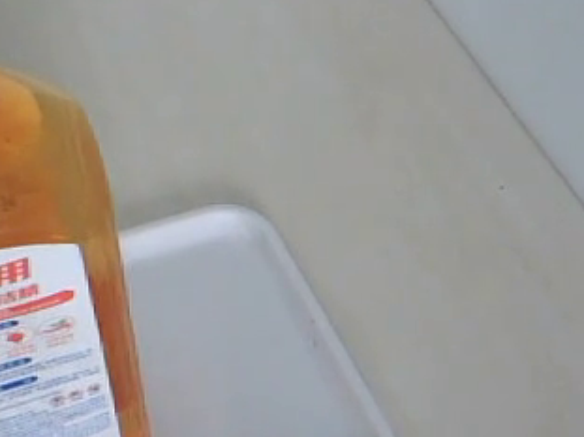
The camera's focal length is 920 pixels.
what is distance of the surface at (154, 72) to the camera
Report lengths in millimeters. 630 mm
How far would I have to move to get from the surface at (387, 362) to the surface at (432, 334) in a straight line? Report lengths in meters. 0.033 m
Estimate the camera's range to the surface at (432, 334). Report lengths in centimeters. 49.5 cm
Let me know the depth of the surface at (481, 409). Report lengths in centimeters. 46.4 cm
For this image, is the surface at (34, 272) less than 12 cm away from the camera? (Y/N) N
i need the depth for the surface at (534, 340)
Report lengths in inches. 19.5 in
